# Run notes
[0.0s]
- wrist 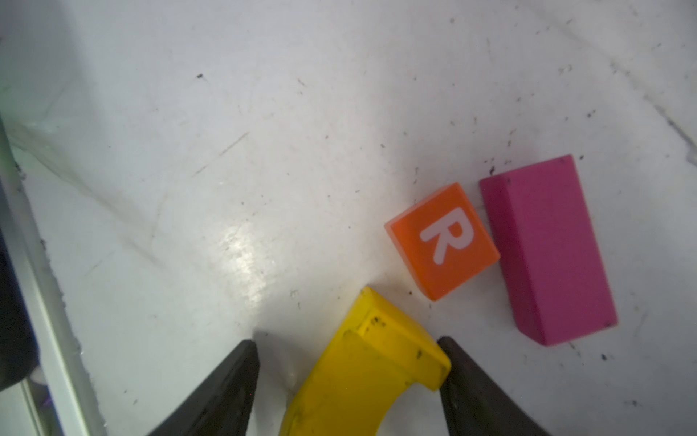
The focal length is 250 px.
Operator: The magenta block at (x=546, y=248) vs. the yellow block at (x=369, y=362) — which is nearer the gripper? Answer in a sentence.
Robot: In the comparison of the magenta block at (x=546, y=248) and the yellow block at (x=369, y=362), the gripper's nearest is the yellow block.
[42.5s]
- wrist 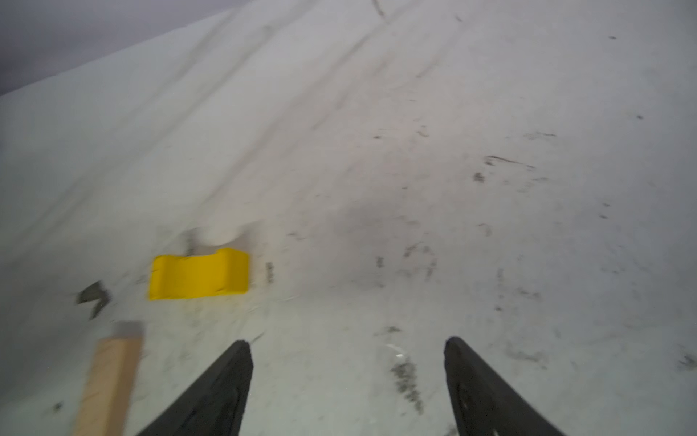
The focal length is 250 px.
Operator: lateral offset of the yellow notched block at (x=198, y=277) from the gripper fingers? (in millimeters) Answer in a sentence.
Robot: The left/right displacement of the yellow notched block at (x=198, y=277) relative to the tool tip is 105 mm to the left.
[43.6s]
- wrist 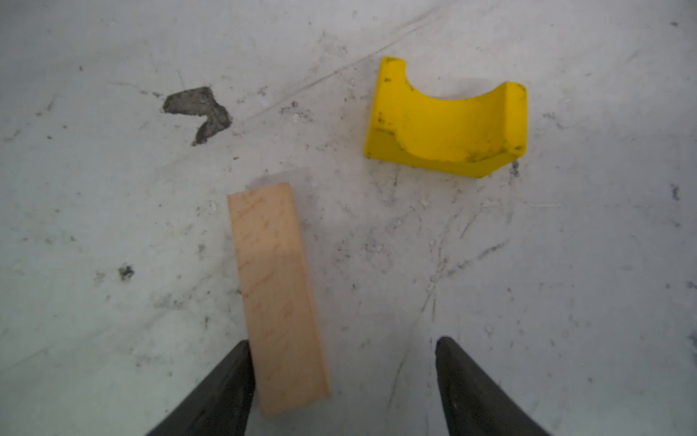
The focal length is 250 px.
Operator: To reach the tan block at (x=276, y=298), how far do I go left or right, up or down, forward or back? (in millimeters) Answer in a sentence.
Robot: The displacement from the fingertips to the tan block at (x=276, y=298) in the end-effector frame is 24 mm to the left, 20 mm up and 5 mm forward.
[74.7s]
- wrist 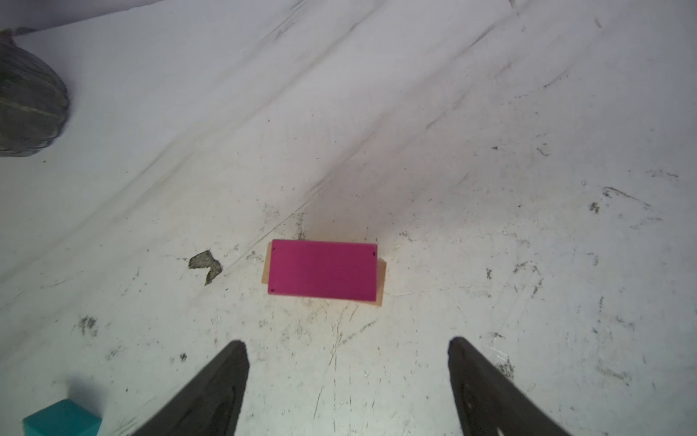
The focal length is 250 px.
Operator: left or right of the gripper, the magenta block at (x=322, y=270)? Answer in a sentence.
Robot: To center on the magenta block at (x=322, y=270), the arm must translate left.
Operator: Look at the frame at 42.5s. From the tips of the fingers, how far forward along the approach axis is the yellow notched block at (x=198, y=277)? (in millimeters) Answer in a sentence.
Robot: Along where the gripper points, the separation between its tips and the yellow notched block at (x=198, y=277) is 80 mm.
